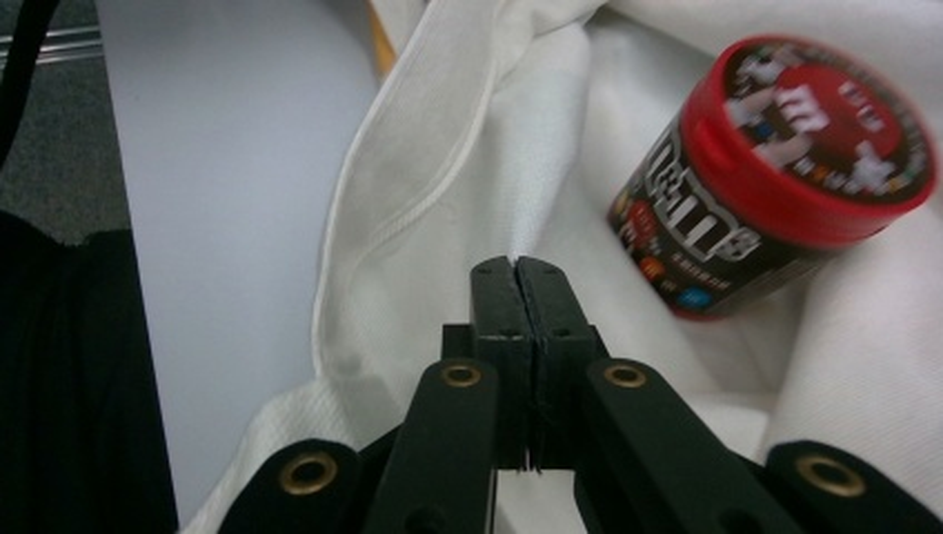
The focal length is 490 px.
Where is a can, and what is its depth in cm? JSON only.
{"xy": [779, 176], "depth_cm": 11.6}
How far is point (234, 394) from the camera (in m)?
0.145
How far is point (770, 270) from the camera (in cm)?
14.0
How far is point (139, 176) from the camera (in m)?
0.173
